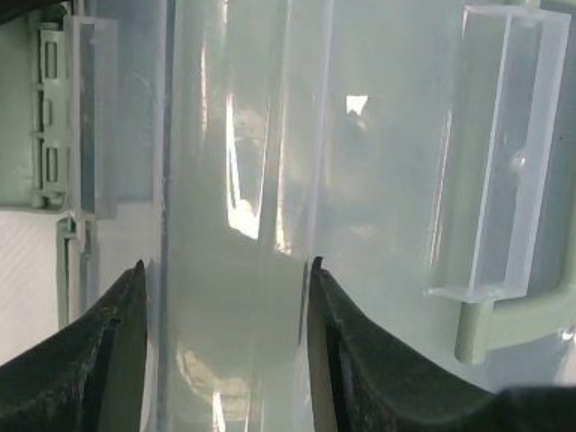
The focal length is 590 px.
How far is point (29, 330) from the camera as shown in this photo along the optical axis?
35.9 centimetres

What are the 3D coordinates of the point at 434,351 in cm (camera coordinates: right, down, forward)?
(7.4, 6.9, 30.6)

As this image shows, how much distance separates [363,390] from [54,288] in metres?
0.322

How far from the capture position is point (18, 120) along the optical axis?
24.7 cm

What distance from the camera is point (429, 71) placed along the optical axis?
30.2 cm

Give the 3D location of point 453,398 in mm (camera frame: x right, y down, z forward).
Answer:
(20, 22, 72)

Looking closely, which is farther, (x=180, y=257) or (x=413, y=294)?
(x=413, y=294)

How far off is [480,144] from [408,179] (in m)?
0.049

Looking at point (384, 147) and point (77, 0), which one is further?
point (384, 147)

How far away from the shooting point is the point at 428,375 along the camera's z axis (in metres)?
0.082

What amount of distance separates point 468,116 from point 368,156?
0.066 m

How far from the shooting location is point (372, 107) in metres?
0.287

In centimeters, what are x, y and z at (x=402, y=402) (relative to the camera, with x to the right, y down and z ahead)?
(1.3, 2.1, 6.9)

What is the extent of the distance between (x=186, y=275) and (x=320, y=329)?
13.3 cm

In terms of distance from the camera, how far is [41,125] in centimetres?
24.9

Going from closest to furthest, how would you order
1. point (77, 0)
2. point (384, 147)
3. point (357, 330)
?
point (357, 330), point (77, 0), point (384, 147)

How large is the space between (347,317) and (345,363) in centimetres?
2.1

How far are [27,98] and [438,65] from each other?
0.200 m

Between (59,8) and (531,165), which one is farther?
(531,165)

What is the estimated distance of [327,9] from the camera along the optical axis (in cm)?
27.3

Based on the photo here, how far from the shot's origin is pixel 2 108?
243mm

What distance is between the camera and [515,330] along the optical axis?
0.315 m

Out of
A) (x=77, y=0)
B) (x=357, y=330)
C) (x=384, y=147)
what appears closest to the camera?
(x=357, y=330)
